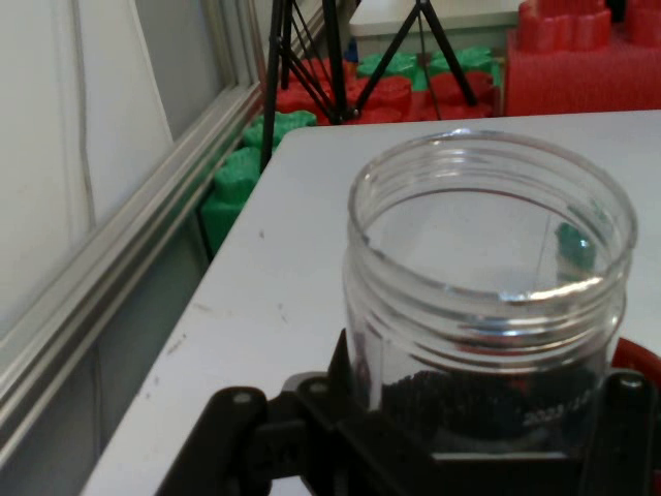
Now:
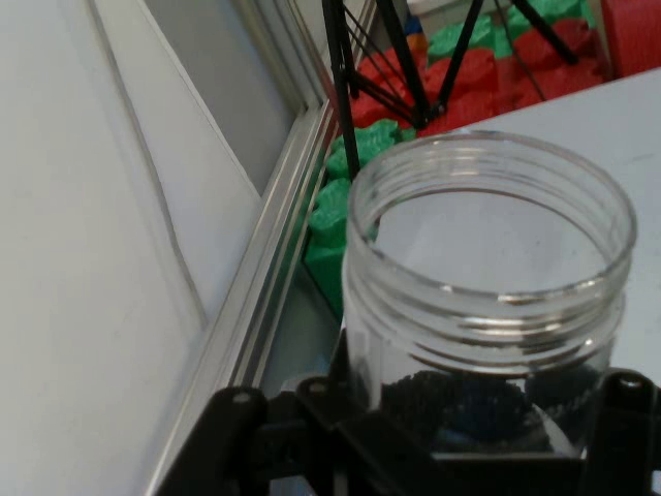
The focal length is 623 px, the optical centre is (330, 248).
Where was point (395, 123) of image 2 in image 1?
[313, 116]
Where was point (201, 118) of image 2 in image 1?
[137, 50]
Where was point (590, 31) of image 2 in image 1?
[493, 86]
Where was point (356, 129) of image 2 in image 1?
[277, 113]
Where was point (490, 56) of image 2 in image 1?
[407, 84]
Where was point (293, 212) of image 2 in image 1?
[201, 162]
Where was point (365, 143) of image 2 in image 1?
[282, 125]
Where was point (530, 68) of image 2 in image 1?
[438, 101]
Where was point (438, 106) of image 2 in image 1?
[353, 111]
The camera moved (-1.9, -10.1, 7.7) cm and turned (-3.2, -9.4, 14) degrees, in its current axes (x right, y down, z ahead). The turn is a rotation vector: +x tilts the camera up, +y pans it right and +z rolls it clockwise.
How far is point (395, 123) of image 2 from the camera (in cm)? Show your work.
Match in image 1: (313, 116)
Lens distortion: small
With the camera's turn undone = (313, 116) rotated by (3.2, 9.4, -14) degrees = (379, 74)
Disparity in y = 74 - 123 = -49 px
Pixels from centre = 74 - 248 = -174 px
Depth = (focal length × move down - pixels from centre × move ahead) / disparity = (623 × (-10.1) - (-174) × 7.7) / (-49) = (-6292.3 - (-1339.8)) / (-49) = -4952.5 / (-49) = 101.1 cm
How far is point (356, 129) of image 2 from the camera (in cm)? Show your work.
Match in image 1: (277, 113)
Lens distortion: small
With the camera's turn undone = (277, 113) rotated by (3.2, 9.4, -14) degrees = (343, 82)
Disparity in y = 82 - 129 = -47 px
Pixels from centre = 82 - 248 = -166 px
Depth = (focal length × move down - pixels from centre × move ahead) / disparity = (623 × (-10.1) - (-166) × 7.7) / (-47) = (-6292.3 - (-1278.2)) / (-47) = -5014.1 / (-47) = 106.7 cm
